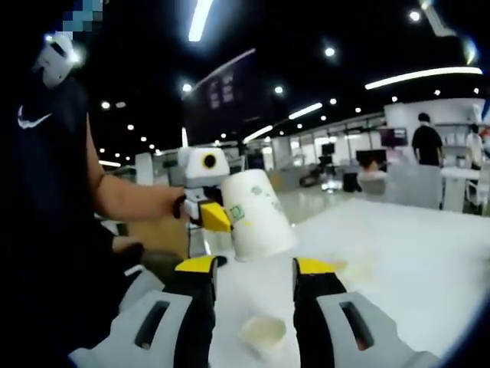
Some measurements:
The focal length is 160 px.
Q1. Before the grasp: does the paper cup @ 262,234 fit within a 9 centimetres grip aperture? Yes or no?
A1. Yes.

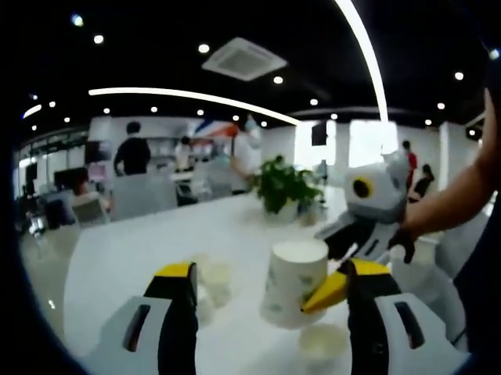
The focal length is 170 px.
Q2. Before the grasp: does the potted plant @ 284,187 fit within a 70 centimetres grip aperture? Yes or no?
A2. Yes.

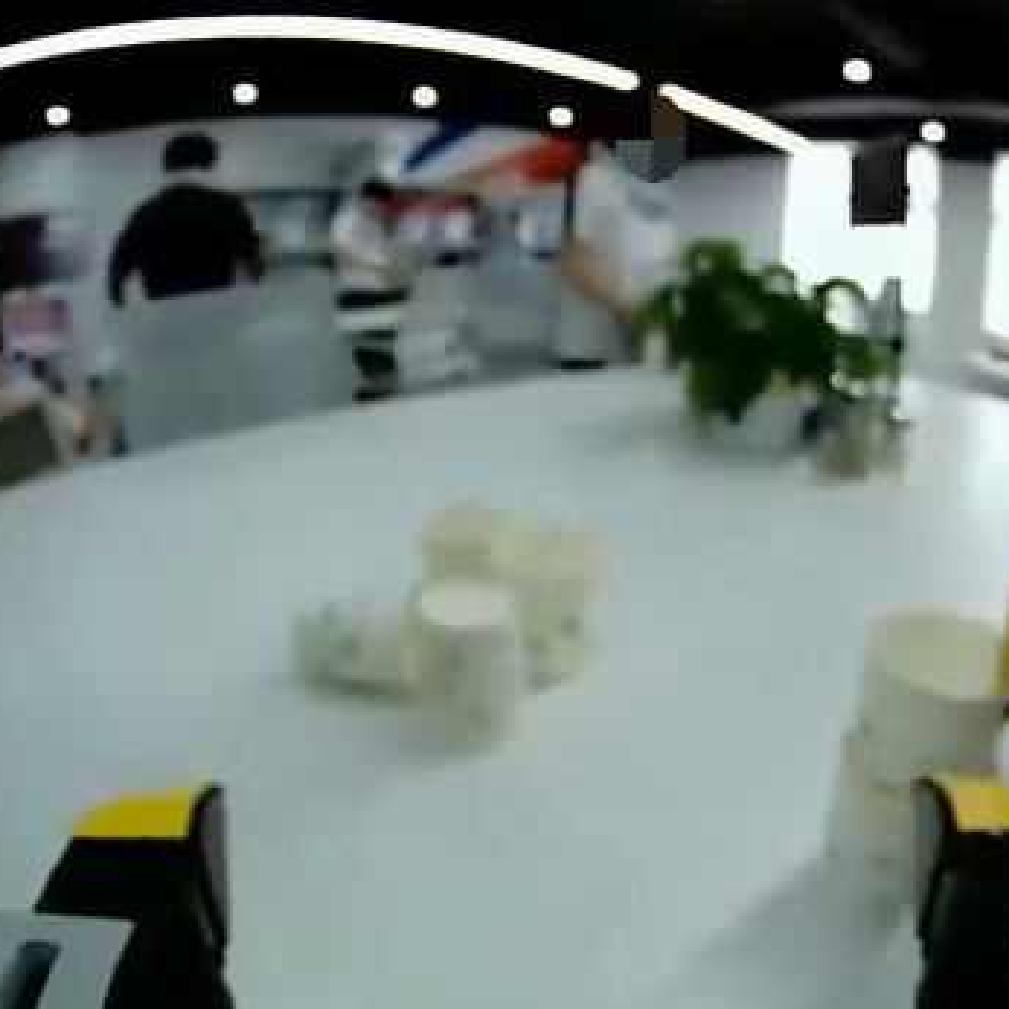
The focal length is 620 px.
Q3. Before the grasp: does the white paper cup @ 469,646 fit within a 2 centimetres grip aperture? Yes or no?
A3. No.

